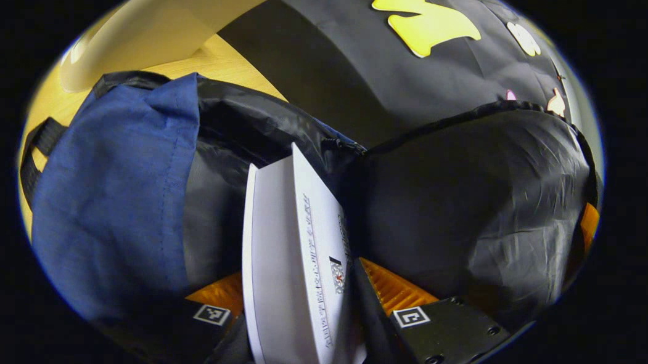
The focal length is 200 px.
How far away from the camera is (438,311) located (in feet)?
0.170

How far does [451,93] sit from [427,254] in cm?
45.1

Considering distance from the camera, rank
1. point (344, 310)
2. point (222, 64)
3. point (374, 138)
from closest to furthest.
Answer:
point (344, 310)
point (222, 64)
point (374, 138)

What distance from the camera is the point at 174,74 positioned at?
5.63 inches

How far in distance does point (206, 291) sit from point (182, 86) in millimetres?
143

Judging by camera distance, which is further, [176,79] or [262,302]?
[176,79]

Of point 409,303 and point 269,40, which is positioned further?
point 269,40

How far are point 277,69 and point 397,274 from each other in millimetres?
465

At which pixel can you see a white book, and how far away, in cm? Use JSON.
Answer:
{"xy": [296, 268], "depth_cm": 7.0}

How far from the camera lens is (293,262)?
0.072m

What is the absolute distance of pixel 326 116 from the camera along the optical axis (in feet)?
1.456

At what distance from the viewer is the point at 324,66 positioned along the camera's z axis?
355 mm

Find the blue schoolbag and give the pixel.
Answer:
[111,194]

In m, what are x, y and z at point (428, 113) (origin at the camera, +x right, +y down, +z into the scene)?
(0.242, -0.180, 0.376)

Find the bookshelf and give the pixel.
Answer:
(160,22)

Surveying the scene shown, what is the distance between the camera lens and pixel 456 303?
0.054 metres

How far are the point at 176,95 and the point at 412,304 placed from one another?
19.0 cm

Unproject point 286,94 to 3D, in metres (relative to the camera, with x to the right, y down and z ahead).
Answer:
(-0.088, -0.236, 0.413)

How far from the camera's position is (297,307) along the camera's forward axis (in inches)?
2.38

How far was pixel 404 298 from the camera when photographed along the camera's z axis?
77mm
